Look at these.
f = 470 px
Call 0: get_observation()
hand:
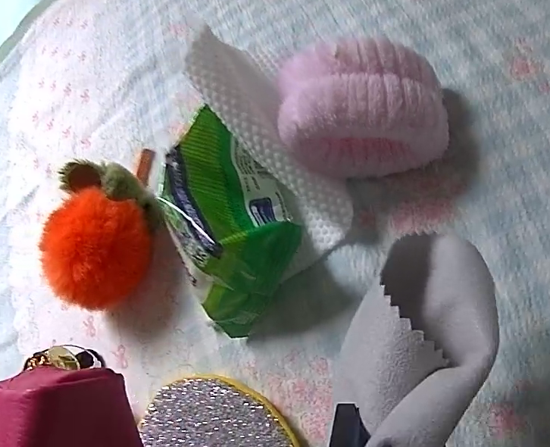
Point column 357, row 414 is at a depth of 10.3 cm.
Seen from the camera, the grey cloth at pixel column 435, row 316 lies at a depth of 10.0 cm.
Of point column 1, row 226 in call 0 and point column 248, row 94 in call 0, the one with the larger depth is point column 1, row 226 in call 0.
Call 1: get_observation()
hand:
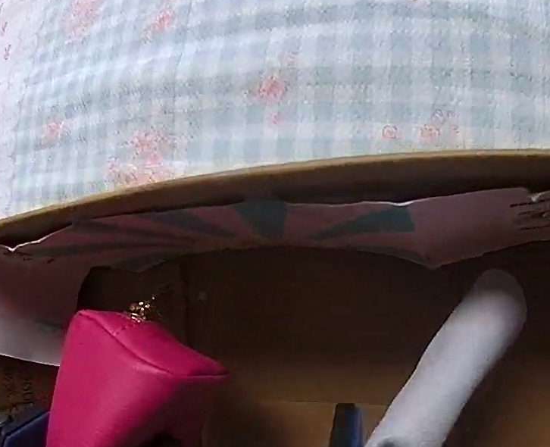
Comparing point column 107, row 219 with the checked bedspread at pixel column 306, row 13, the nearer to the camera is point column 107, row 219.
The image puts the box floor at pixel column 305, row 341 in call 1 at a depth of 20.3 cm.
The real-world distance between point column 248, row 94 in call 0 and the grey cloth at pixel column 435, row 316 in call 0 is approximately 14.8 cm.
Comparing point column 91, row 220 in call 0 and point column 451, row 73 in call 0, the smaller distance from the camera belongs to point column 451, row 73 in call 0.
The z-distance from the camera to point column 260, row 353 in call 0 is 22.5 cm.
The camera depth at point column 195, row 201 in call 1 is 12.8 cm.
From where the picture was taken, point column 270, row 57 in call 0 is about 28.9 cm away.
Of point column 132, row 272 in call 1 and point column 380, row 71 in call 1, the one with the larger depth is point column 132, row 272 in call 1.
